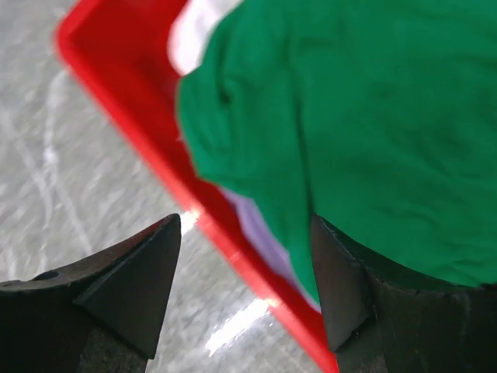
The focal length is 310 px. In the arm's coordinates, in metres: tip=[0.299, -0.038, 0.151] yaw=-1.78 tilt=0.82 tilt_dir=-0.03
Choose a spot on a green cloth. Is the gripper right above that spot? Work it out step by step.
Green cloth: pixel (347, 110)
Spot straight below the gripper: (260, 208)
Error right in the picture ≈ 0.053 m
Error up in the picture ≈ 0.062 m
Picture right, in the arm's axes = (cos(yaw), sin(yaw)) = (cos(-1.78), sin(-1.78)) = (-0.208, -0.978)
Picture up, in the arm's axes = (-sin(yaw), cos(yaw)) = (0.978, -0.208)
Move = error right × picture right + error up × picture up = 0.053 × (-0.208, -0.978) + 0.062 × (0.978, -0.208) = (0.050, -0.065) m
Target = tip + move = (0.299, -0.038) + (0.050, -0.065) = (0.349, -0.103) m
Length of the move = √(0.050² + (-0.065)²) = 0.082 m
Lined up (within 0.02 m)? 0.082 ≥ 0.02, so no
